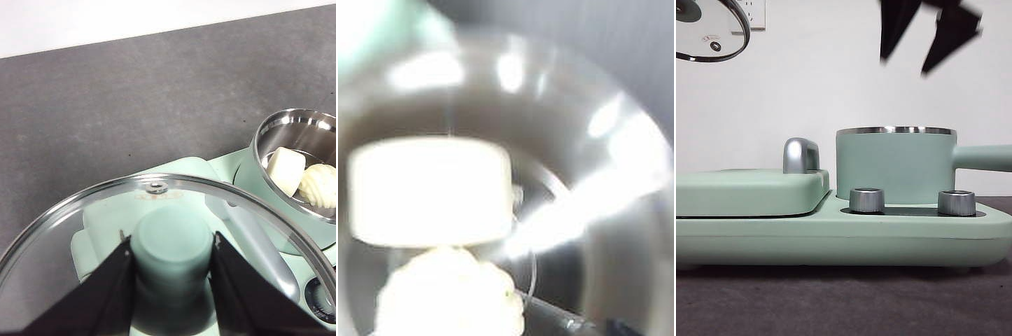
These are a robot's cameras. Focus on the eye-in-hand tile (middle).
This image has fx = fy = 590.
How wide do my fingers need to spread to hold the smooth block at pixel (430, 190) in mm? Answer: 41
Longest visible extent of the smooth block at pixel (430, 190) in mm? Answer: 63
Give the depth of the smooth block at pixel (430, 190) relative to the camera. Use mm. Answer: 213
